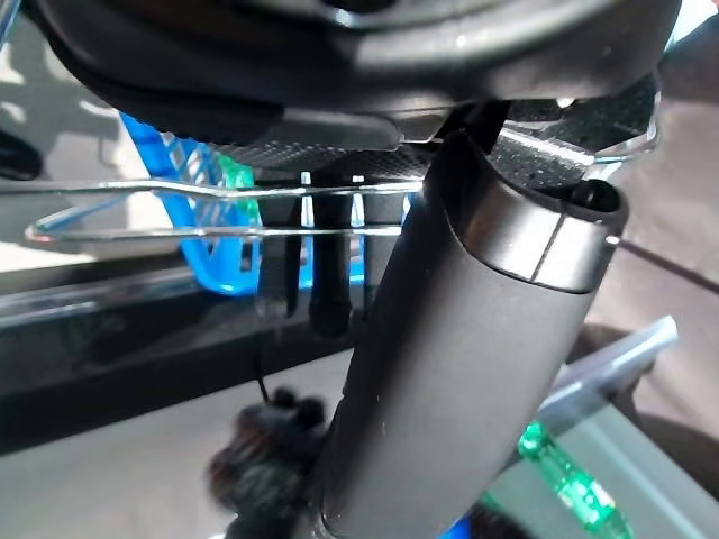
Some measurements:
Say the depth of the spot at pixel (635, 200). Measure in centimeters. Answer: 82.6 cm
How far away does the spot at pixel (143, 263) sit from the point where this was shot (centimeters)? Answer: 60.4 cm
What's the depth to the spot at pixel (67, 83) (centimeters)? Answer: 43.1 cm
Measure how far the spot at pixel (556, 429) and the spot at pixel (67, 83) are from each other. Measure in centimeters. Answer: 94.4 cm
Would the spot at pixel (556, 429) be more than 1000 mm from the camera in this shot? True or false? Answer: false
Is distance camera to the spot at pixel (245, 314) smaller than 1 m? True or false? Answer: true
